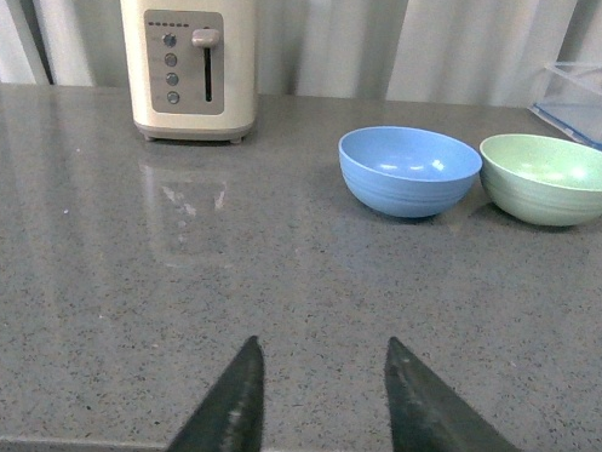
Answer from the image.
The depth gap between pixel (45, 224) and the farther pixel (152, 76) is 4.8 inches.
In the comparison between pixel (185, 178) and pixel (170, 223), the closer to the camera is pixel (170, 223).
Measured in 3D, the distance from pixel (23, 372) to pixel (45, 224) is 7.3 inches.
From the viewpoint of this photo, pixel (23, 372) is 10.7 inches away.
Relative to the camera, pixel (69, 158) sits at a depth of 22.0 inches.
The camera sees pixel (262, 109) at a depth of 30.4 inches.
